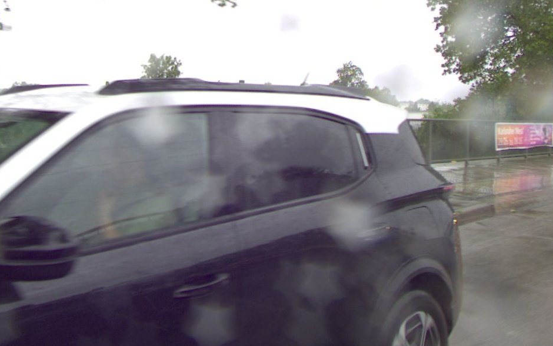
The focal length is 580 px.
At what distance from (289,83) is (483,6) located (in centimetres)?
2940

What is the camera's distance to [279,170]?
11.2 ft

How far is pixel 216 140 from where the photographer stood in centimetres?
261

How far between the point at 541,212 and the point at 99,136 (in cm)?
892

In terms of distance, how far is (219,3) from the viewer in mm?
10236

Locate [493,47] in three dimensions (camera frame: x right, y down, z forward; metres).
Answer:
(11.96, -6.84, 34.23)

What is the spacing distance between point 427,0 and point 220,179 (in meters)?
30.7

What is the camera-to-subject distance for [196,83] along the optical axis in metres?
2.27

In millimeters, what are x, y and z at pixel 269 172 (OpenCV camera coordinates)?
(-57, -3, 3540)

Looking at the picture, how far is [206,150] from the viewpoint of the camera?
7.87 ft

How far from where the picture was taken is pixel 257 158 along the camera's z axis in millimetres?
3470

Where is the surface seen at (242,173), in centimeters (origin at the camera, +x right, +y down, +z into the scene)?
(-22, 0, 359)

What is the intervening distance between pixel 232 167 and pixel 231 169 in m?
0.01

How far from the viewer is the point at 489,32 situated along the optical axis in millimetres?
34042

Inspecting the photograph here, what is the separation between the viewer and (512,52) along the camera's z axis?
94.7ft

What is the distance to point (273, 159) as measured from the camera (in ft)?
11.1

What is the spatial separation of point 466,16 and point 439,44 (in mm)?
4597
